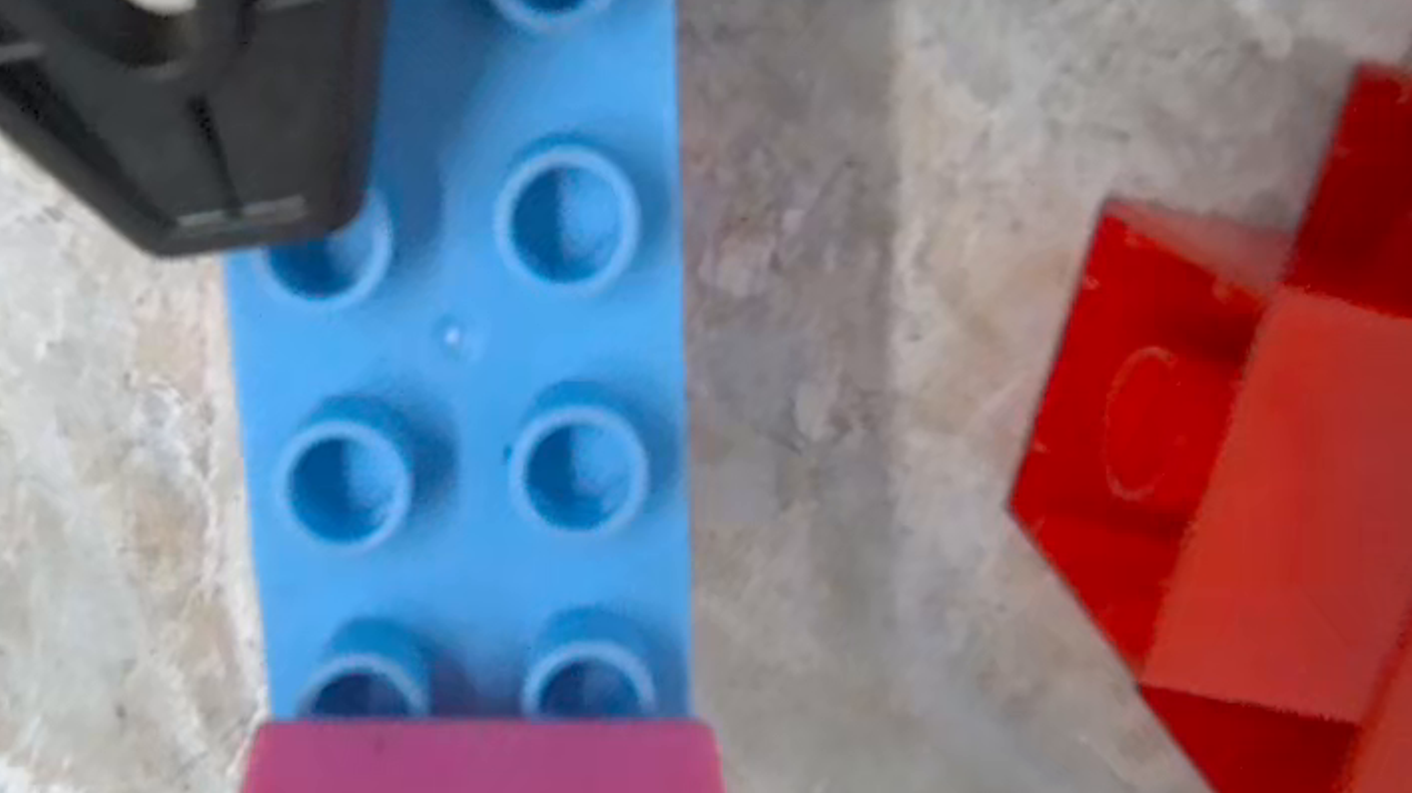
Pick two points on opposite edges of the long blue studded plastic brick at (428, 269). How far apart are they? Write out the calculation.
True size ≈ 3.1 cm
Edges: (227, 275), (681, 263)
Size in the image = sqrt((681 - 227)^2 + (275 - 263)^2) = 454 px
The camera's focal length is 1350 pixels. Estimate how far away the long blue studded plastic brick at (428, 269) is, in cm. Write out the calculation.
Depth = focal length * true size / size in the image = 1350 * 3.1 / 454 = 9.2 cm
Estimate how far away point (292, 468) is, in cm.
9.2
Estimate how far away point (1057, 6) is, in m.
0.124
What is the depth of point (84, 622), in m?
0.144
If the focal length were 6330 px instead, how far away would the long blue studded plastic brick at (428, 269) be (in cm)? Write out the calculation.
Depth = focal length * true size / size in the image = 6330 * 3.1 / 454 = 43.2 cm
